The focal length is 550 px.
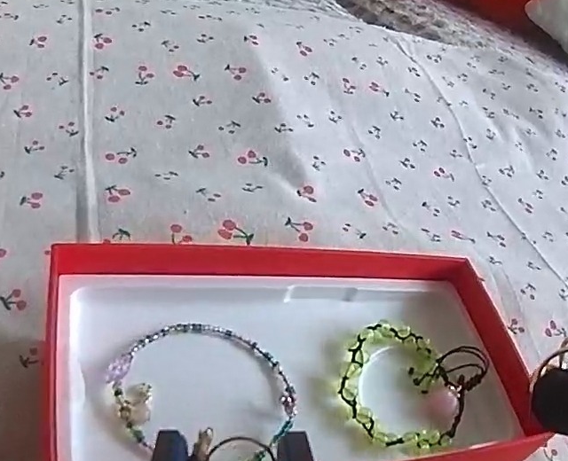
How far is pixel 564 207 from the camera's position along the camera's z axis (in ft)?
1.414

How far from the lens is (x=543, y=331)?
0.299 metres

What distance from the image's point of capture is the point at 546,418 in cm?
13.6

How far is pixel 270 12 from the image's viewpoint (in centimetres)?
45.8

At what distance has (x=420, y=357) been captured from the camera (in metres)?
0.215

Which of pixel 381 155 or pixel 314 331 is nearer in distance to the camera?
pixel 314 331

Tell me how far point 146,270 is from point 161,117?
17.1cm

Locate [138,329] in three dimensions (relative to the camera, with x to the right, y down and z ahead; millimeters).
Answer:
(-51, 34, 185)

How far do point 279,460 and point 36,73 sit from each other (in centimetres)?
31.1

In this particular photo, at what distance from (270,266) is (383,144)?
217 mm

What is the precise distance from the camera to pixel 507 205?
404mm

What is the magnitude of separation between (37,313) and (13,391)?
0.039 metres

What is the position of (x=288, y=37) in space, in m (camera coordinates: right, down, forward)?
(0.006, -0.157, 0.425)

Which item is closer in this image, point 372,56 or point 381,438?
point 381,438

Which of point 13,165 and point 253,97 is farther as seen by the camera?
point 253,97

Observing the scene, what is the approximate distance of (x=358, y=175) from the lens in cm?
36.1

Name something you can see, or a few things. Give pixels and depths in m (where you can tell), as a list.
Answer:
- green bead bracelet (355, 377)
- thin beaded bracelet (280, 377)
- red box (498, 342): 0.213 m

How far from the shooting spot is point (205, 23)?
40.1 cm
